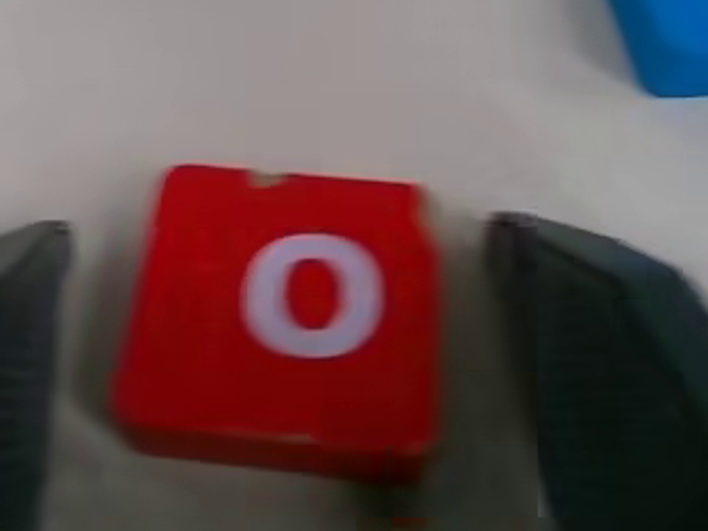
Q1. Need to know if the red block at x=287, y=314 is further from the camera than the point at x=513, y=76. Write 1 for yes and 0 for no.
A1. 0

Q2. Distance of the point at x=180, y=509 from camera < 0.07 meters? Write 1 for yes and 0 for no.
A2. 0

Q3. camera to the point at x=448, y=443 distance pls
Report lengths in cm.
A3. ~10.1 centimeters.

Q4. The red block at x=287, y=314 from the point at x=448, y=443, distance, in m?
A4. ~0.023 meters.

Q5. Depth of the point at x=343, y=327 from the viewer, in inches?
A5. ~3.8 inches.

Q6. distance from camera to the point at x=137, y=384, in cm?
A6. ~9.1 centimeters.

